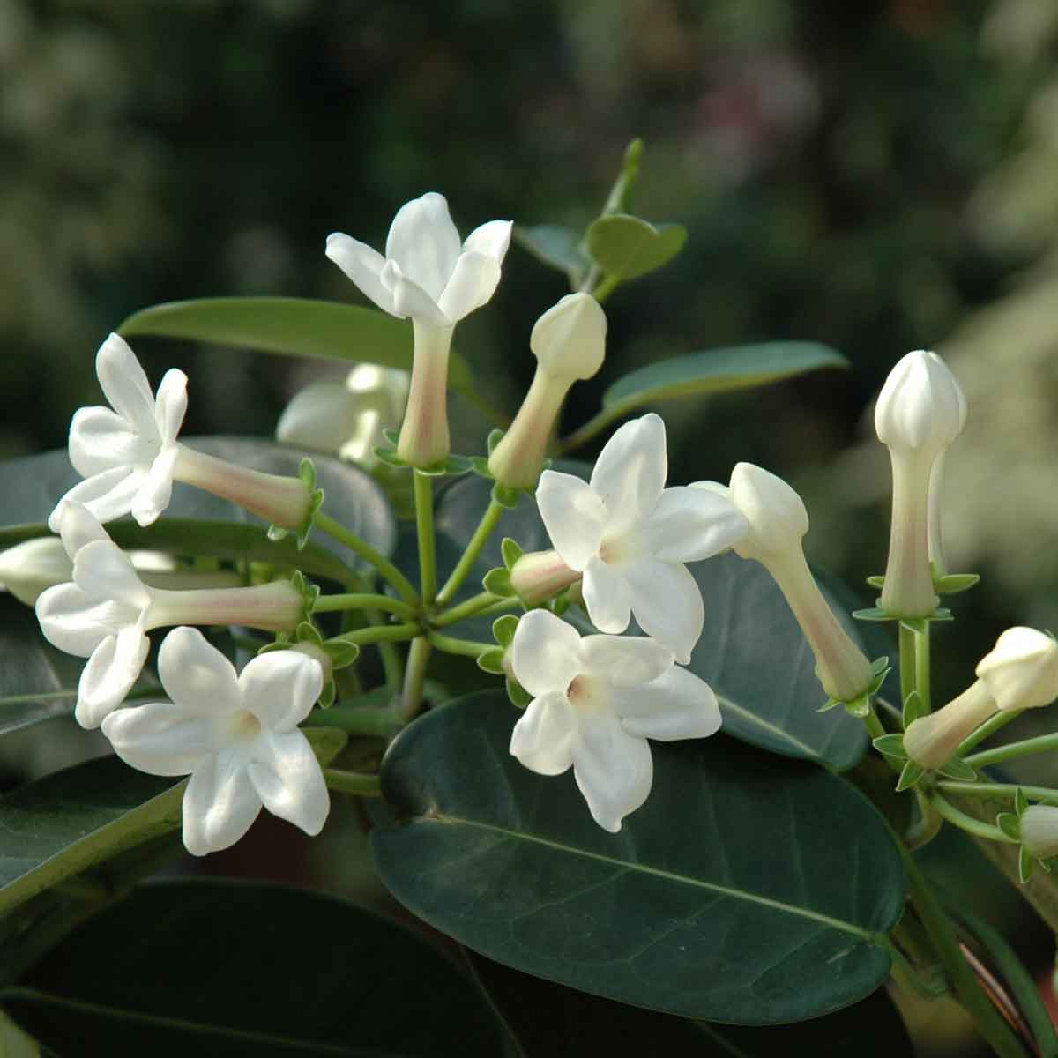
Prompt: how long the dark green glossy leaf at pixel (x=655, y=887) in real life
Response: Roughly 3.8 in.

Prompt: What would the flower bud at pixel (x=914, y=455) measure tip to tip?
Response: Roughly 2.0 in.

Prompt: Please work out how wide the star-shaped white flower at pixel (x=638, y=535) is.
Response: Roughly 1.6 in.

Prompt: how far away is the dark green glossy leaf at pixel (x=655, y=887) from the camera in this shot
Response: Roughly 15.1 in.

Prompt: Determine whether the dark green glossy leaf at pixel (x=655, y=887) is wider than 3 in.
Response: Nope.

Prompt: Check whether the width of the five-petaled blossom at pixel (x=133, y=612) is under 3 in.
Response: Yep.

Prompt: For my lab report, what is the width of the green stem at pixel (x=425, y=534)?
Response: Roughly 0.1 in.

Prompt: Guess the length of the green stem at pixel (x=425, y=534).
Response: Roughly 1.0 in.

